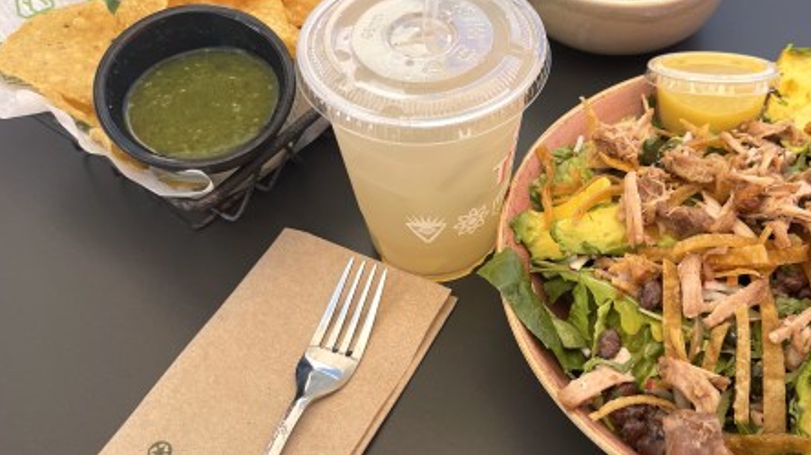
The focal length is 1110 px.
Compared to 0.046 m, is the black bowl of green salsa at (x=194, y=88) wider?
A. Yes B. No
A. Yes
Quick one: depth of the clear plastic cup at (x=424, y=108)?
A. 0.834 m B. 0.420 m C. 1.656 m D. 0.211 m
B. 0.420 m
